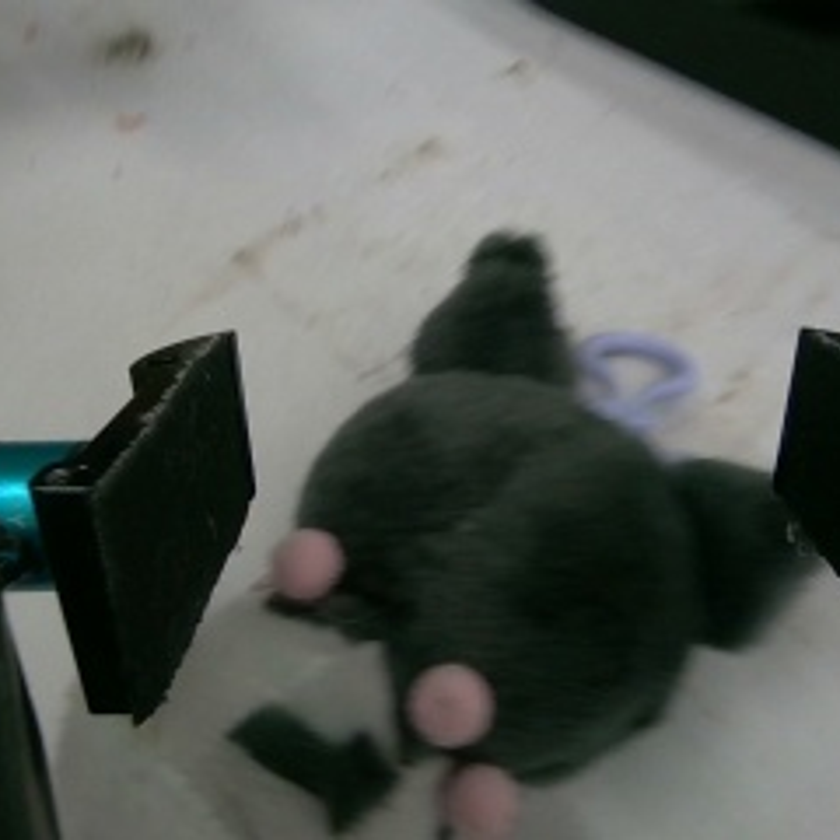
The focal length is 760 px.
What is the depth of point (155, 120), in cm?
26.6
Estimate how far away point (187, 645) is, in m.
0.087
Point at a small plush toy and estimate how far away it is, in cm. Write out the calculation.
Location: (512, 558)
Edge pixels: (269, 775), (624, 431)
Size in pixels = √((624 - 269)² + (775 - 431)²) = 494 px
Actual size ≈ 6.8 cm
Depth = focal length × actual size / size in pixels = 760 × 6.8 / 494 = 10.5 cm
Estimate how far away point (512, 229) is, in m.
0.213
